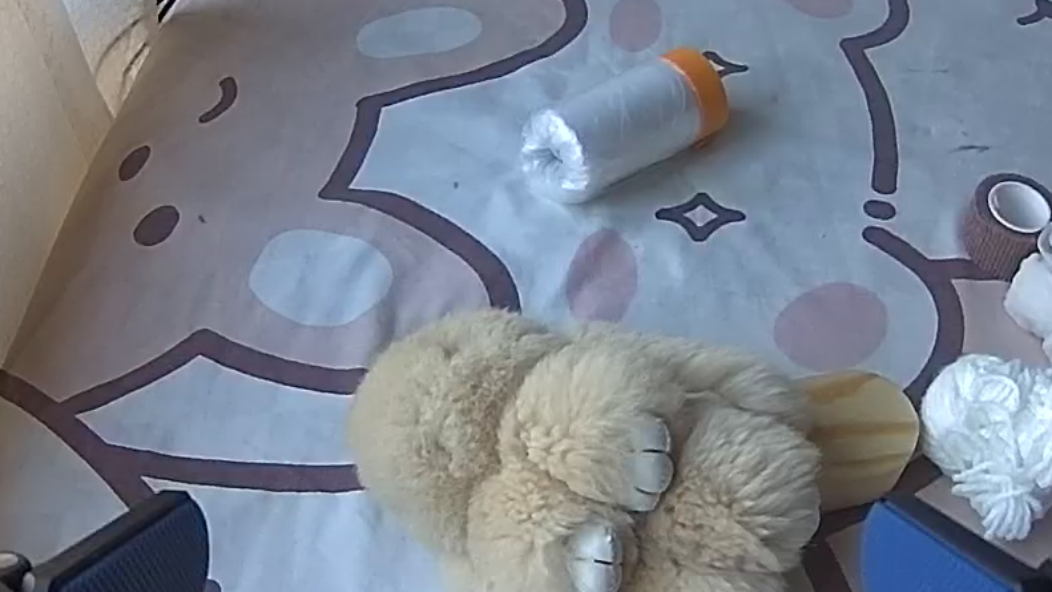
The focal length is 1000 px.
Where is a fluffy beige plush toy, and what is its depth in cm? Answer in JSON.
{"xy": [585, 478], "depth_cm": 27.2}
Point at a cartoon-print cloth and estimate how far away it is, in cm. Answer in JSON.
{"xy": [305, 184], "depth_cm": 44.9}
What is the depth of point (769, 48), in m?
0.493
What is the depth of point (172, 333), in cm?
40.2
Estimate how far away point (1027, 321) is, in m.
0.367
